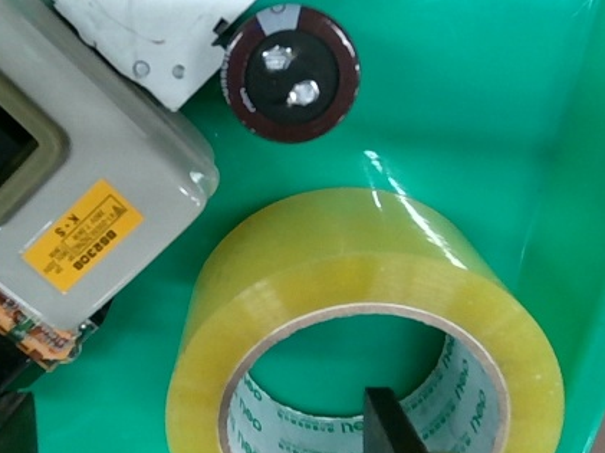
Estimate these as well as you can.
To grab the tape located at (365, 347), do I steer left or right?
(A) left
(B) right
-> B
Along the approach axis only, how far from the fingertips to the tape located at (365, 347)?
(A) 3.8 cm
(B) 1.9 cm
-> A
